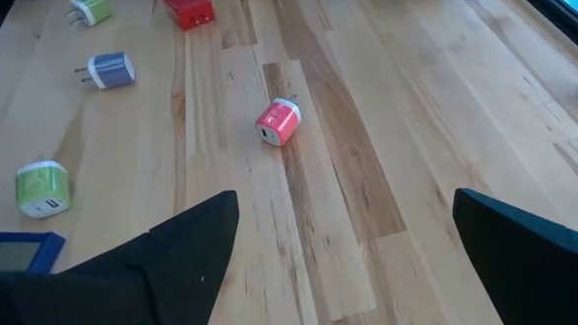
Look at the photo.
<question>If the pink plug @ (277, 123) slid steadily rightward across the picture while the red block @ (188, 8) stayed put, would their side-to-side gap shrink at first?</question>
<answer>no</answer>
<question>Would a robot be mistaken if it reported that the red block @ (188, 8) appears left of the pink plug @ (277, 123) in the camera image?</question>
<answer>no</answer>
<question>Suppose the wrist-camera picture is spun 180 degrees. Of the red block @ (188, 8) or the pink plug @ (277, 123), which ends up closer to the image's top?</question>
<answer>the pink plug</answer>
